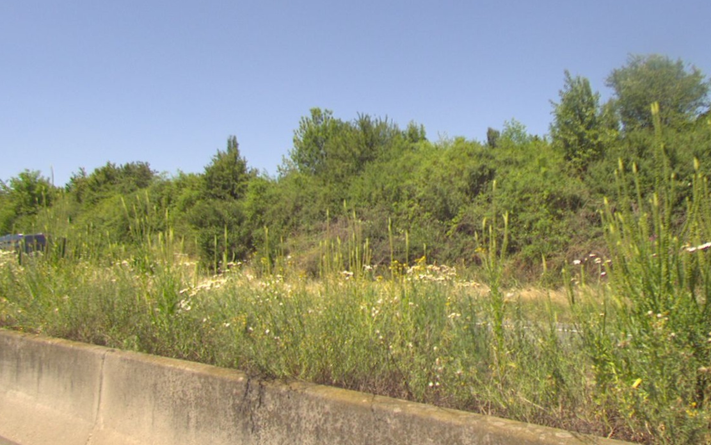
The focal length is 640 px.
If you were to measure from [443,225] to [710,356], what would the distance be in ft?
61.8

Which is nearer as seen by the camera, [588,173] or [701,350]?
[701,350]

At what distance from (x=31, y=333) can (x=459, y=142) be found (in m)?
31.4

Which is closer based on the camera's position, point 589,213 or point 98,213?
point 589,213

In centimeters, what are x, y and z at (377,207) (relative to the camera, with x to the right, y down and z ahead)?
(122, -82, 3553)

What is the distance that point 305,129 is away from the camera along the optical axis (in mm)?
58761

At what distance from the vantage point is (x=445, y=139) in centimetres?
4232

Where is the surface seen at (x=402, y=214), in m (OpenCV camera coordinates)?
(2.42, -0.39, 32.49)

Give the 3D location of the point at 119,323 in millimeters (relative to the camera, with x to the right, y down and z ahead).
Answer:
(-1833, 764, 4986)

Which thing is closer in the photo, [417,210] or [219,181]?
[417,210]

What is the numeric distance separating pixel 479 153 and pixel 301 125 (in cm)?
2927

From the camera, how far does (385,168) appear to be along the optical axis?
36964mm

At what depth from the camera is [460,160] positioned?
3253cm

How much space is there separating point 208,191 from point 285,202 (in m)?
8.64

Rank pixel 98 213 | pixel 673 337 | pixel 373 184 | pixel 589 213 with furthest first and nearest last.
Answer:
pixel 98 213, pixel 373 184, pixel 589 213, pixel 673 337

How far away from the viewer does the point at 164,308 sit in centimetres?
462

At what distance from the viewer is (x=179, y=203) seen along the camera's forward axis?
4809cm

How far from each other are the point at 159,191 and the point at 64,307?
4755 cm

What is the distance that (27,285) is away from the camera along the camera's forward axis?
6.76m

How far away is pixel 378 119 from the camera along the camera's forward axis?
40.3 m

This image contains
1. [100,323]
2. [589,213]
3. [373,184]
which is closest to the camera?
[100,323]

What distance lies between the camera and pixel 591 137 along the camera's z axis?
29618mm

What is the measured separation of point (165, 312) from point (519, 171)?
87.5 feet
